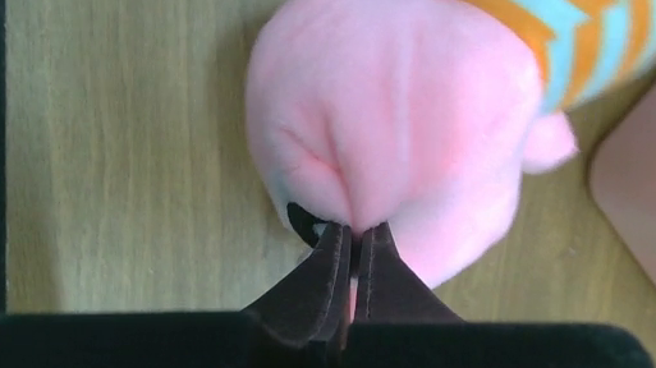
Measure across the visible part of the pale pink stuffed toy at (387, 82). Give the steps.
True size ≈ 8.1 cm
Edge pixels: (256, 164), (493, 18)
Size in pixels = √((493 − 256)² + (164 − 18)²) = 278 px
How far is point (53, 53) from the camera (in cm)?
17.5
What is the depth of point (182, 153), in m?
0.196
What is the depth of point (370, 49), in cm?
13.4
